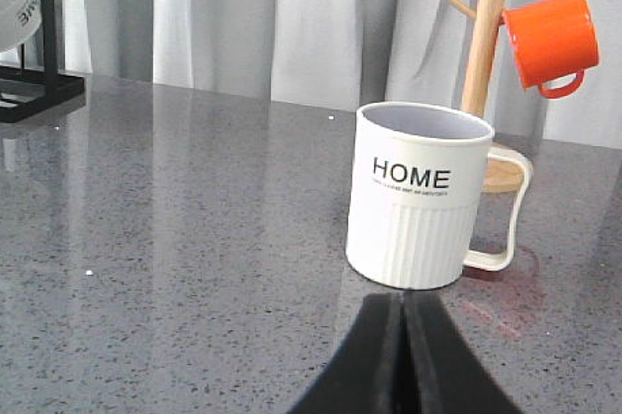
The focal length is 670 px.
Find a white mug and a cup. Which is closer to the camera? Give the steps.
White mug: at (420, 156), depth ≈ 36.4 cm
Cup: at (553, 37), depth ≈ 55.2 cm
Depths: 36.4 < 55.2
Answer: white mug
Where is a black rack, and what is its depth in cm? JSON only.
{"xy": [11, 95], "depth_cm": 62.3}
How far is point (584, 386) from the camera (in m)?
0.33
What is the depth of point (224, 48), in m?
0.79
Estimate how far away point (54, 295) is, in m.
0.35
